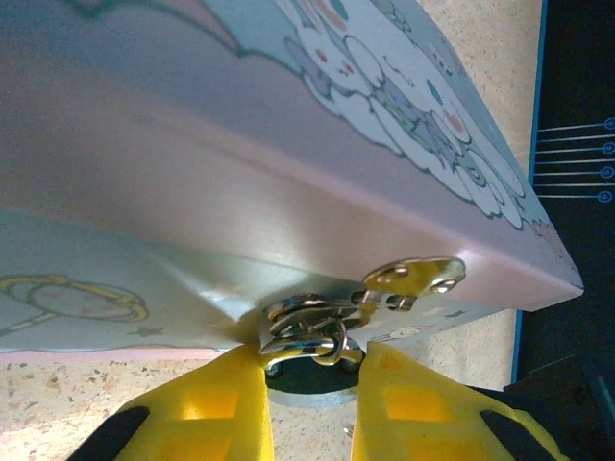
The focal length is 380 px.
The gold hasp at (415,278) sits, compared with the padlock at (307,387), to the right in the photo.
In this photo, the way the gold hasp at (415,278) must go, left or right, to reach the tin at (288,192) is left.
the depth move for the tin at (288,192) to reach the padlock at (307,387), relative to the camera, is farther
